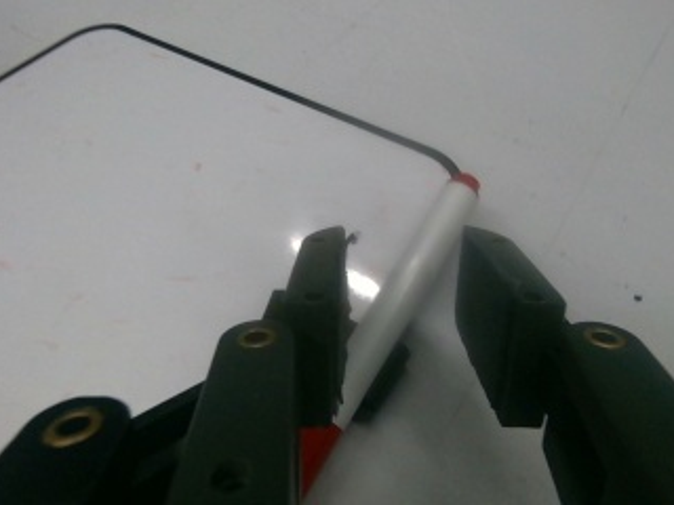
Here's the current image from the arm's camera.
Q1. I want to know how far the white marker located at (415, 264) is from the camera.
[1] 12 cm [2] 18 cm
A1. [1] 12 cm

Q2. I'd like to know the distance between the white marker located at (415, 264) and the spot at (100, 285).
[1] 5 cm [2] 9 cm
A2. [2] 9 cm

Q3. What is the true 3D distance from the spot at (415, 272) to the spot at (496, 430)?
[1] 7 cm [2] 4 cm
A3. [2] 4 cm

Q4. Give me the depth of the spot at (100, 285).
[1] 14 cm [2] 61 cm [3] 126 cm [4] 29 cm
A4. [1] 14 cm

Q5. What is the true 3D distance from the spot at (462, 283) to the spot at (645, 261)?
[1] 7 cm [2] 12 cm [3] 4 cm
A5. [1] 7 cm

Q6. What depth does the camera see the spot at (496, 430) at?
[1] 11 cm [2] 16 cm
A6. [1] 11 cm

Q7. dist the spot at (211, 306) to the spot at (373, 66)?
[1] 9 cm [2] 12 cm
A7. [2] 12 cm

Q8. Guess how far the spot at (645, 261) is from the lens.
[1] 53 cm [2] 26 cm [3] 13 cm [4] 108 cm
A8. [3] 13 cm

